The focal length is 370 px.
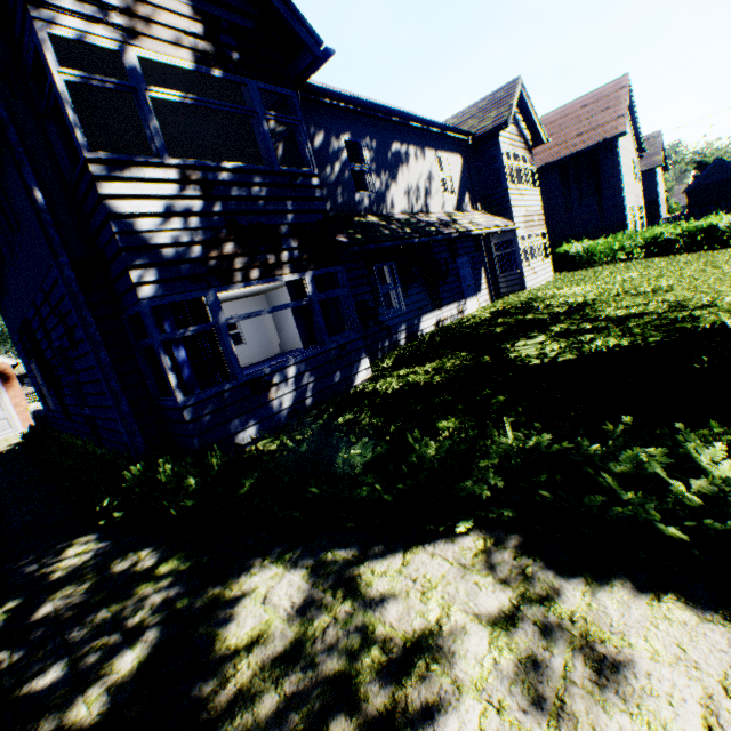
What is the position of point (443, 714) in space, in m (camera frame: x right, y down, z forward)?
(0.45, 2.01, 2.10)

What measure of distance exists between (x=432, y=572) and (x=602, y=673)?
1.23 metres

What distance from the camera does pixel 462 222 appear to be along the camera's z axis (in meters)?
12.9

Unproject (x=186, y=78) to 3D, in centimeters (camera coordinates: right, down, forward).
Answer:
(-625, -1005, 1279)

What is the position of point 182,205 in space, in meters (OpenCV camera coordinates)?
(-2.82, -2.46, 5.61)

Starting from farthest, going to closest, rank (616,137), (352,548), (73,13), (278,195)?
(616,137) → (278,195) → (73,13) → (352,548)

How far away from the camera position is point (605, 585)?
8.73 ft

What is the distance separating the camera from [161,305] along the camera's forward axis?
17.8 ft

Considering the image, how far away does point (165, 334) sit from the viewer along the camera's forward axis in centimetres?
532

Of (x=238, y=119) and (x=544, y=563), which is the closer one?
(x=544, y=563)

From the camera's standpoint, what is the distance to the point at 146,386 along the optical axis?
6.12 metres

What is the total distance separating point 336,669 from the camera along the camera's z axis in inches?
96.6

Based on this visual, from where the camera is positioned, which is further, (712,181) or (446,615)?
(712,181)

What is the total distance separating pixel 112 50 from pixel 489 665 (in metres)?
8.11

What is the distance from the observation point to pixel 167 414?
5.95 m

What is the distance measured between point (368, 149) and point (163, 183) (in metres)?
7.08

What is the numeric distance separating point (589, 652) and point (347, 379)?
20.0 feet

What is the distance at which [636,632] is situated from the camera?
2324mm

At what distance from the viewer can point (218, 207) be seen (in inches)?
238

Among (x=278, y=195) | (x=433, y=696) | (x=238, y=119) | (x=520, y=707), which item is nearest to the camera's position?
(x=520, y=707)

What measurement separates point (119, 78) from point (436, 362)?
13456 mm

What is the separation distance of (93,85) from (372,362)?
7.51m

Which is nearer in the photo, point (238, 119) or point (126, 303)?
point (126, 303)
